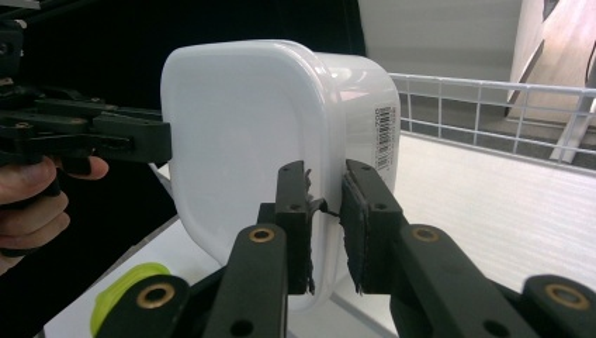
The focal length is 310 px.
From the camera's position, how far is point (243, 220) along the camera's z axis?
0.173 metres

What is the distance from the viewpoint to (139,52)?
3.364ft

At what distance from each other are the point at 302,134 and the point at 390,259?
0.054 metres

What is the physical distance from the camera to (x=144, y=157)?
0.183 meters

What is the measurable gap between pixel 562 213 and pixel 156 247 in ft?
1.784

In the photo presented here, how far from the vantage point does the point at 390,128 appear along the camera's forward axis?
5.69 inches

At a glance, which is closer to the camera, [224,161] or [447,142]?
[224,161]

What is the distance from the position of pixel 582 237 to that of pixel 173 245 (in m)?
0.521

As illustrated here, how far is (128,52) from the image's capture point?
100.4 centimetres

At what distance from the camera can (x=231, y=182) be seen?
6.80 inches

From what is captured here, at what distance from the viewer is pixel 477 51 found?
141.7cm

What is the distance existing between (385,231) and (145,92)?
3.867ft

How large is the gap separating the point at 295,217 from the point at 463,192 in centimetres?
16.4

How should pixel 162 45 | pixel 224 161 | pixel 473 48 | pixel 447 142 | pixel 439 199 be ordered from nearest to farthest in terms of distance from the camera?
pixel 224 161 → pixel 439 199 → pixel 447 142 → pixel 162 45 → pixel 473 48

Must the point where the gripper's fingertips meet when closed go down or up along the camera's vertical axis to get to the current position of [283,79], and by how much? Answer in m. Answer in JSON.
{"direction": "up", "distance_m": 0.041}

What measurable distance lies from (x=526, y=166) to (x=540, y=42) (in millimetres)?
2131

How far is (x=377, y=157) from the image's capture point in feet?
0.474

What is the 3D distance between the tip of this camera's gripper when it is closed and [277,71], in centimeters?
4.8

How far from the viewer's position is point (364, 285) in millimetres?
79

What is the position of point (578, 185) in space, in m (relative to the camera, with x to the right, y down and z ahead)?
(0.168, 0.009, 0.180)

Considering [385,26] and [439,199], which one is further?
[385,26]

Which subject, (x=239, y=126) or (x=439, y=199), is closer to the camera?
(x=239, y=126)

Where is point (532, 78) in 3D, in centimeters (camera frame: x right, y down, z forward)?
(126.0, -49.0, 162.0)

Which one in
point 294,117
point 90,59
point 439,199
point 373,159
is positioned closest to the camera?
point 294,117

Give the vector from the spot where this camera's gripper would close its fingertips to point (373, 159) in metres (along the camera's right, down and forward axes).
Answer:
(0.027, -0.013, 0.030)

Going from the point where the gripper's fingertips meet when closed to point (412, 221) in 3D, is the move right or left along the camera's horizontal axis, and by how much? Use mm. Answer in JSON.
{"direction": "right", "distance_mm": 63}

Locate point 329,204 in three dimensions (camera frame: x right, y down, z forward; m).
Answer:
(0.012, 0.012, 0.108)
